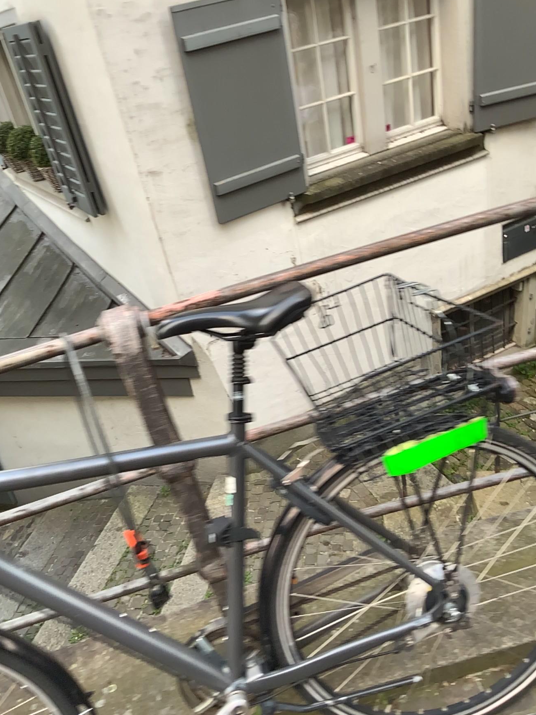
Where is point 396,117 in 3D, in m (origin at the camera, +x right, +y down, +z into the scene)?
(0.93, -1.74, 4.72)

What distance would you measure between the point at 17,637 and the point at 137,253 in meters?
3.36

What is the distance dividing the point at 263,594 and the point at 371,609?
0.42 m

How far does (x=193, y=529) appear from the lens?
138 cm

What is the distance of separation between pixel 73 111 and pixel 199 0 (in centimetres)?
122

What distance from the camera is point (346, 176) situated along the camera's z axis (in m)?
4.43

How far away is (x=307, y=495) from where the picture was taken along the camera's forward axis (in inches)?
47.5

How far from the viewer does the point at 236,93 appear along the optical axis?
3742 mm

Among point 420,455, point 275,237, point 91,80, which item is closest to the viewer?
point 420,455

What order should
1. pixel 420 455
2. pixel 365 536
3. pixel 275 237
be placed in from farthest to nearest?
pixel 275 237 → pixel 365 536 → pixel 420 455

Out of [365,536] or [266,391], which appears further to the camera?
[266,391]

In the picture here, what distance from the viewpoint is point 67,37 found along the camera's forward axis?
373 cm

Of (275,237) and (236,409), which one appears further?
(275,237)

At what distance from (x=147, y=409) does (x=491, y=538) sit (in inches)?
41.6

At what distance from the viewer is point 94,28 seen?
3.36m

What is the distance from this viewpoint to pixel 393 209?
15.1 ft

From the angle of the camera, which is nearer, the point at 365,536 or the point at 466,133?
the point at 365,536

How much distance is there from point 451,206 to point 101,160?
2.40 meters

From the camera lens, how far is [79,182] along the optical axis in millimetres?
4581

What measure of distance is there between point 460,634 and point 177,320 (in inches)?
40.2

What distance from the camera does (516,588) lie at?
161cm

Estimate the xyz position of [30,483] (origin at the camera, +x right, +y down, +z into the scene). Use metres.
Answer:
(-0.42, 0.22, 1.17)

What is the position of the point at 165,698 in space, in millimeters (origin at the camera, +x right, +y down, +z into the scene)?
(-247, 822, 1595)
